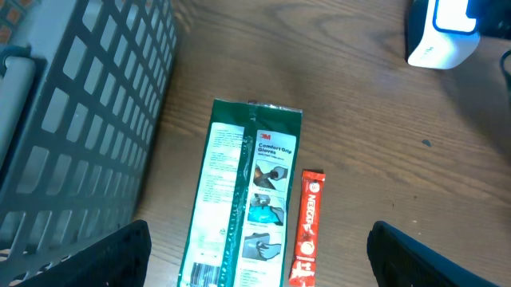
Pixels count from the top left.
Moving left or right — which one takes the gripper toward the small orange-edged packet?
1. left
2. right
2
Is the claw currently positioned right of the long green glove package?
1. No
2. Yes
2
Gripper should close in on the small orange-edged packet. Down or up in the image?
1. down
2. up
1
